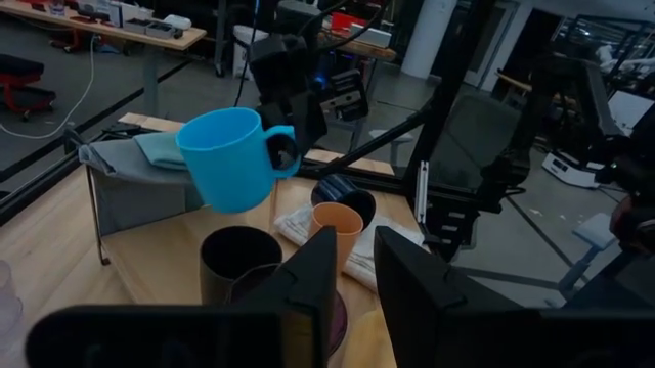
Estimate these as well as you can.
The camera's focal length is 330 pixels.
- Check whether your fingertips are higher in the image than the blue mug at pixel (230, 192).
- no
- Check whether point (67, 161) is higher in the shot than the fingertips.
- yes
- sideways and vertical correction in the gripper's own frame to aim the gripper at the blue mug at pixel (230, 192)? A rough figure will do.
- 11cm left; 7cm down
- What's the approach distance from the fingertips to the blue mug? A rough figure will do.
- 22cm
